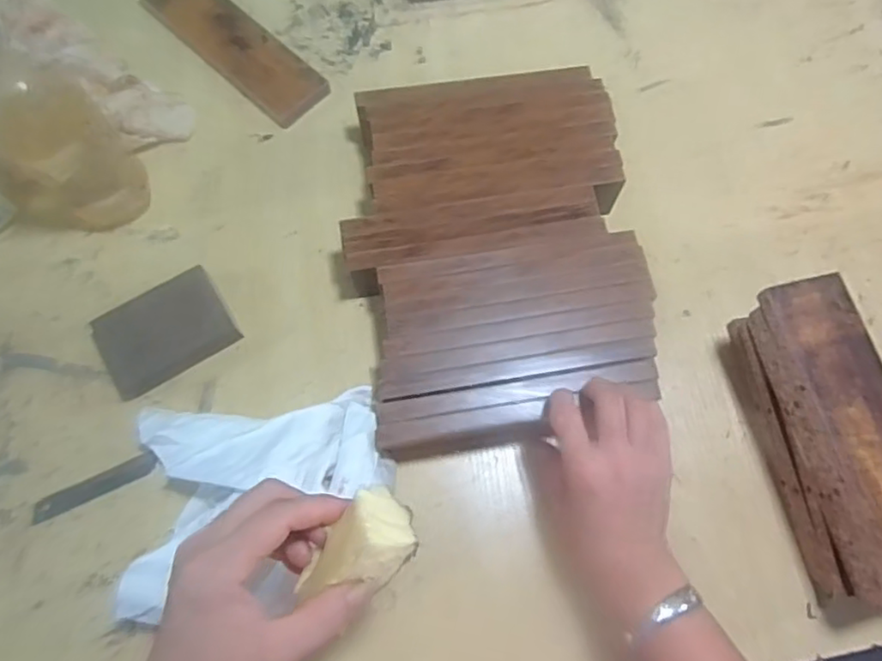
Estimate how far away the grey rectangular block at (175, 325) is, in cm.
53.4
